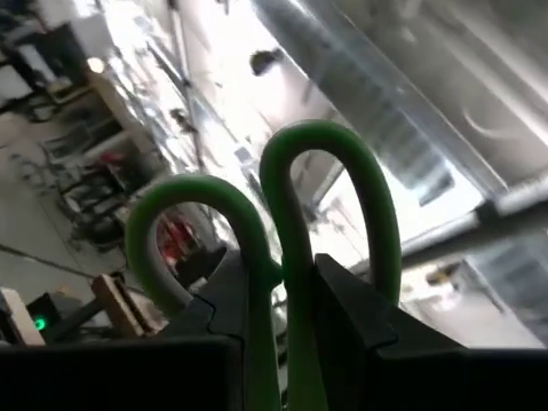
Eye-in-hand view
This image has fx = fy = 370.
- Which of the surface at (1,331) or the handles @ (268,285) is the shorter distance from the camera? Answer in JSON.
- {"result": "handles @ (268,285)"}
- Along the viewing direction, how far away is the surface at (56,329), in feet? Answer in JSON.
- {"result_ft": 5.4}
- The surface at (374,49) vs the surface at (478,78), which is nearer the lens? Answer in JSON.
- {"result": "surface at (478,78)"}
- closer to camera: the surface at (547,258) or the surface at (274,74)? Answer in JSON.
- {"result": "surface at (547,258)"}
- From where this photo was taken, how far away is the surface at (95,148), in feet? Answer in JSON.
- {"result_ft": 15.4}
